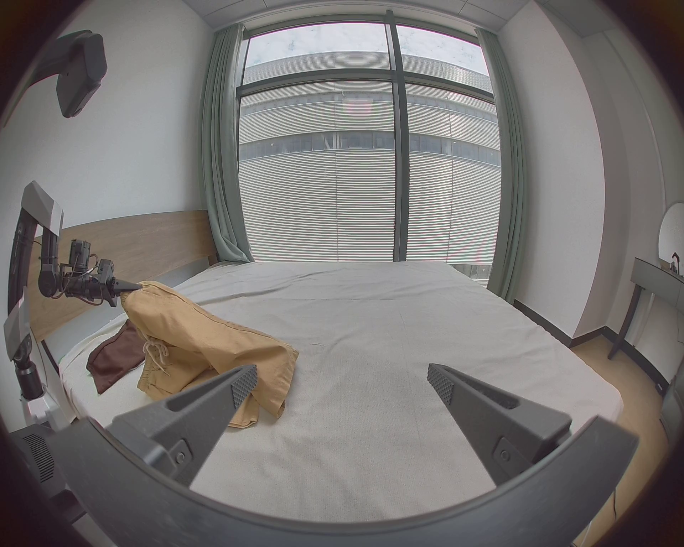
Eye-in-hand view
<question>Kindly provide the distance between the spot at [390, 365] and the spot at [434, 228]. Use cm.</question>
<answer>130.1 cm.</answer>
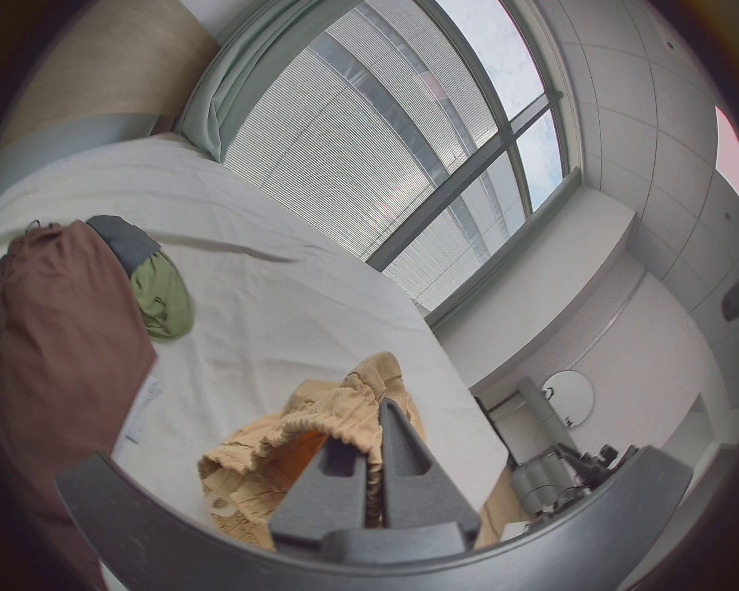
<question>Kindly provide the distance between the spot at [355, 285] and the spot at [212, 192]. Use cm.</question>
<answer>69.9 cm.</answer>
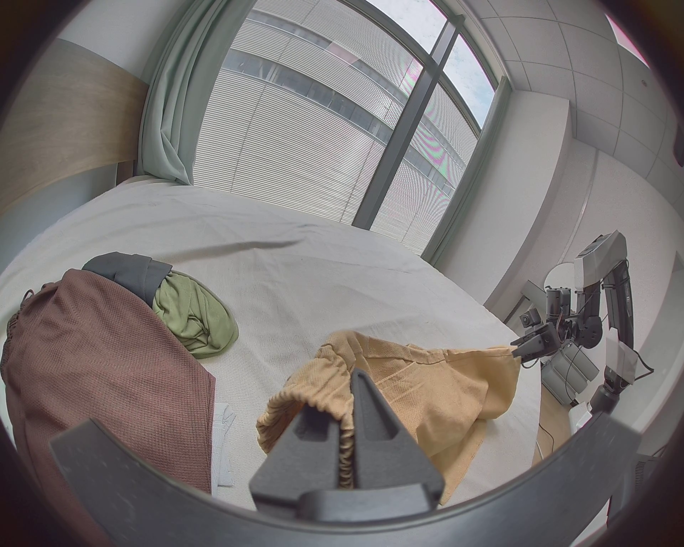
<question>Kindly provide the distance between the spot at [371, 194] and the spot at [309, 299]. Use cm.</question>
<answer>129.4 cm.</answer>
